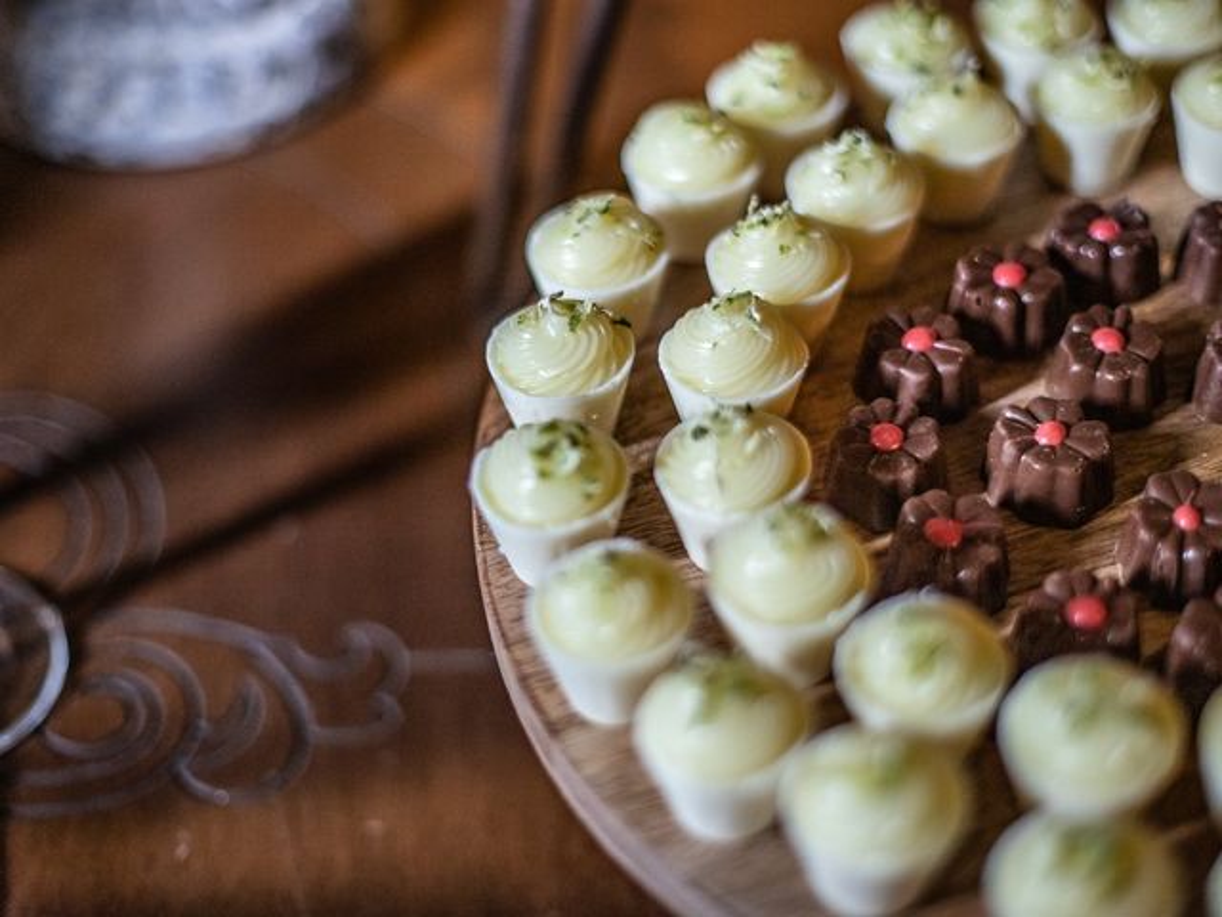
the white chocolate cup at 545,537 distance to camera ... 0.52 m
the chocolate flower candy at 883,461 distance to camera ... 0.54 m
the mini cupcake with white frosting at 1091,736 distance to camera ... 0.47 m
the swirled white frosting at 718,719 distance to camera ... 0.48 m
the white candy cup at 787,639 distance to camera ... 0.50 m
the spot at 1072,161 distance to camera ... 0.62 m
